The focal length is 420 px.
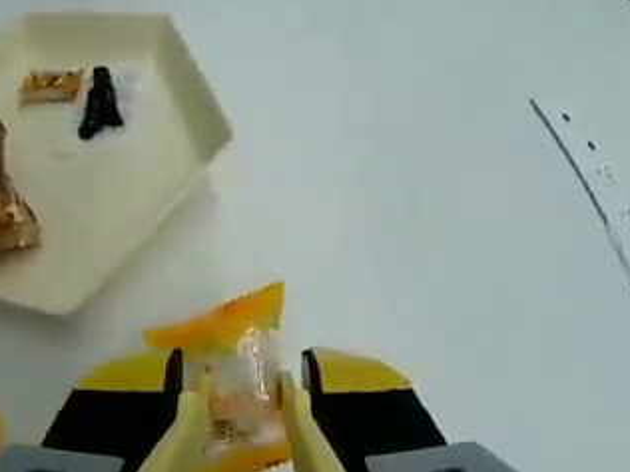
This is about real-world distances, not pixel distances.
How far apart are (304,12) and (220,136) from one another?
0.580 feet

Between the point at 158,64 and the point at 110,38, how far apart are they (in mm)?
42

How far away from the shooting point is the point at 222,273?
0.659 ft

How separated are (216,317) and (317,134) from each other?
0.471 feet

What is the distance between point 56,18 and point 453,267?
0.988 ft

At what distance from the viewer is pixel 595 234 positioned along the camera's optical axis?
26.4 cm

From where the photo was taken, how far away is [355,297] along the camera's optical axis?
20.9 cm

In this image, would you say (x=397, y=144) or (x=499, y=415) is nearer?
(x=499, y=415)

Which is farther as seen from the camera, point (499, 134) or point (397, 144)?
point (499, 134)

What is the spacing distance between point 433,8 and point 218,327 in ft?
1.184

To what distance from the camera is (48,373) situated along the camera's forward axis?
159 mm

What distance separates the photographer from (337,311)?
204 mm

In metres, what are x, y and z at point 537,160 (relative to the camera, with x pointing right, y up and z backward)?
(0.170, 0.049, -0.284)

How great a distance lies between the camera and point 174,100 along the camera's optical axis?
230 mm

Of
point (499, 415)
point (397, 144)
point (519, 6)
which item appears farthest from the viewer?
point (519, 6)

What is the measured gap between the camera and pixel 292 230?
0.219m

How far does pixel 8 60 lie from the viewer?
0.215m

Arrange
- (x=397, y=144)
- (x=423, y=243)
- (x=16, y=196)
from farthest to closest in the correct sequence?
1. (x=397, y=144)
2. (x=423, y=243)
3. (x=16, y=196)

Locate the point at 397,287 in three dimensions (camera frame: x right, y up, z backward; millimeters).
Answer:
(43, -28, -217)

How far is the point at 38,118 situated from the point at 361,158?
0.663 feet

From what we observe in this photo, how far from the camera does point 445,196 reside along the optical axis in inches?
9.85

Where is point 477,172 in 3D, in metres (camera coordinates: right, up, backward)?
(0.109, 0.038, -0.264)

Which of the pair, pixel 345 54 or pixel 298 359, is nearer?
pixel 298 359
